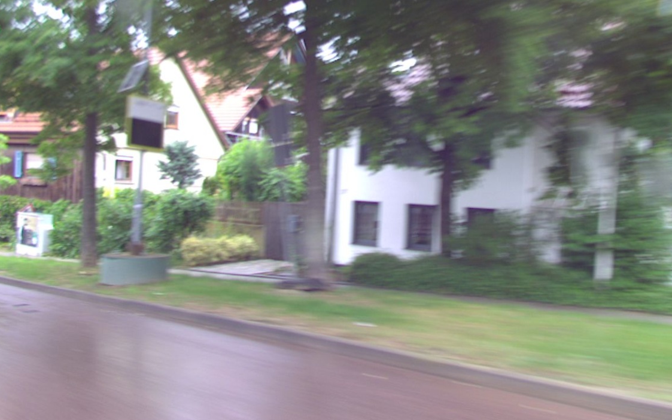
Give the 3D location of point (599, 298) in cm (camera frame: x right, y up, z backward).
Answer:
(474, -154, -1044)

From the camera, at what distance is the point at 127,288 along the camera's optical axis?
10.4 metres

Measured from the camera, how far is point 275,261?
2111 centimetres

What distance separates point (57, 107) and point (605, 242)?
1121 centimetres

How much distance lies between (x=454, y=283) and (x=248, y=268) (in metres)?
7.96

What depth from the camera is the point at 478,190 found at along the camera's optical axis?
57.0 ft

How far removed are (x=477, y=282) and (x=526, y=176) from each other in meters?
5.79

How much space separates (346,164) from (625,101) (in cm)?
890

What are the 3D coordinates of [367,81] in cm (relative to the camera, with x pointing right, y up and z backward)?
(70, 277, -1313)

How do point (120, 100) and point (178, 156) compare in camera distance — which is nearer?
point (120, 100)

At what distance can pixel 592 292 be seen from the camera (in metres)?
10.6

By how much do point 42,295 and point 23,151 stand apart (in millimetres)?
19386

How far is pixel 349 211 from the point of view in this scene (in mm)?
19607

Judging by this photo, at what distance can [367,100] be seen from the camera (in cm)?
1299

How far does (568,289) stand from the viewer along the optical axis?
10.9 metres

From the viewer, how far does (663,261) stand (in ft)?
33.4

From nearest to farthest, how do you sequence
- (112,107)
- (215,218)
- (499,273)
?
(499,273), (112,107), (215,218)

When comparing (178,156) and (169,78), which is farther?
(178,156)

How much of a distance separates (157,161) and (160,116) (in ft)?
48.4

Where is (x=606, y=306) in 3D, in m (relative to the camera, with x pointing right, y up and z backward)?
(4.76, -1.65, -10.21)

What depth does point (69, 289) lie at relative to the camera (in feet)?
35.9

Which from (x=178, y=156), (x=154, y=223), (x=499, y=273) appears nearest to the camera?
(x=499, y=273)

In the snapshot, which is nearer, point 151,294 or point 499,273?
point 151,294
